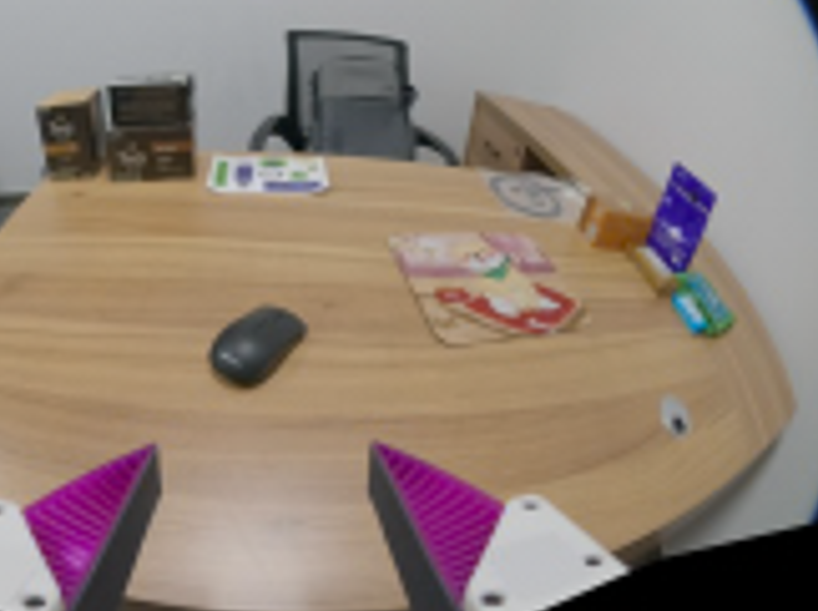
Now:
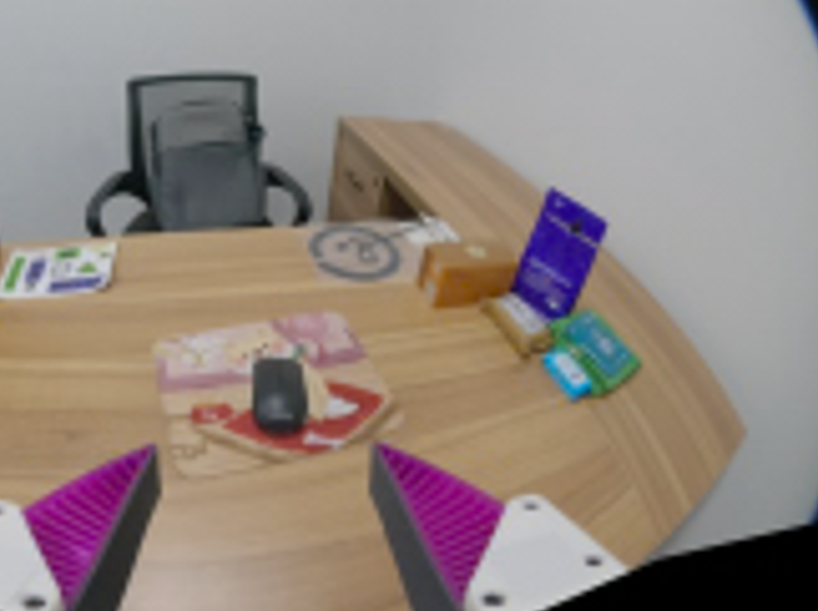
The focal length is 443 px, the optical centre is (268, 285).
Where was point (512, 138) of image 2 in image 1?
[626, 129]
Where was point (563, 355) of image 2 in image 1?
[685, 298]
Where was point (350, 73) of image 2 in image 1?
[481, 52]
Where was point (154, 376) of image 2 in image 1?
[394, 262]
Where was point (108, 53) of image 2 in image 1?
[255, 6]
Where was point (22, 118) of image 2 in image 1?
[162, 60]
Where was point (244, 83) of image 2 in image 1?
[396, 47]
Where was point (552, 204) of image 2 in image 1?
[677, 176]
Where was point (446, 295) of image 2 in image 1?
[603, 236]
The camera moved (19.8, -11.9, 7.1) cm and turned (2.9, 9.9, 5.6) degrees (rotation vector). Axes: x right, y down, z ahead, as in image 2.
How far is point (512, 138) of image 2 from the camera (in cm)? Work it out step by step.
Same point in image 1: (626, 129)
Lens distortion: too large to triangulate
Estimated depth ≈ 122.3 cm
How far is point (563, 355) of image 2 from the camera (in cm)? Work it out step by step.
Same point in image 1: (685, 298)
Lens distortion: too large to triangulate
Estimated depth ≈ 53.6 cm
